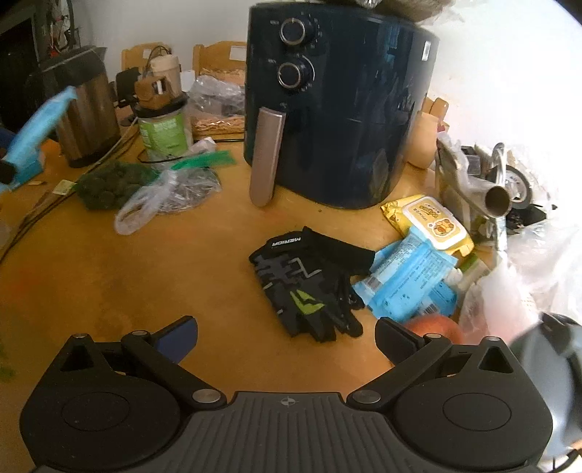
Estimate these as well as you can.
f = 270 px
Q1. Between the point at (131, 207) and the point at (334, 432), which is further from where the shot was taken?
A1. the point at (131, 207)

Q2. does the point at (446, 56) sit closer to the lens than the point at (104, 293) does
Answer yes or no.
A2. no

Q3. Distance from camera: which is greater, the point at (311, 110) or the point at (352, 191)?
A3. the point at (352, 191)

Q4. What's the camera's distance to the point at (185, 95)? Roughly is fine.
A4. 38 cm

